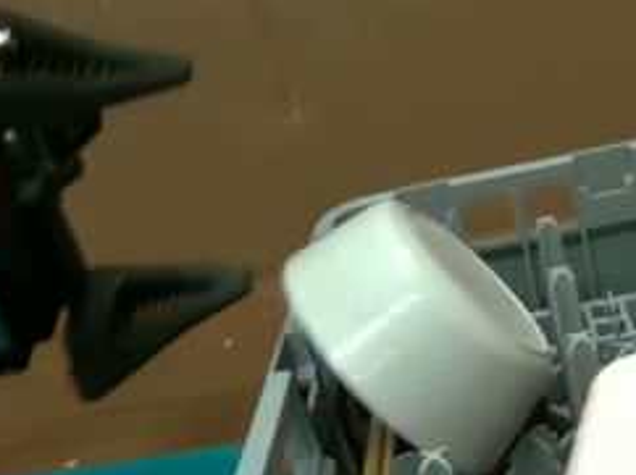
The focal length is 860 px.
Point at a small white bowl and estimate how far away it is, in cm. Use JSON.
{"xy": [421, 329], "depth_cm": 28.8}
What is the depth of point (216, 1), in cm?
57.1
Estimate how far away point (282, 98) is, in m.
0.597
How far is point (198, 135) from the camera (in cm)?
61.3
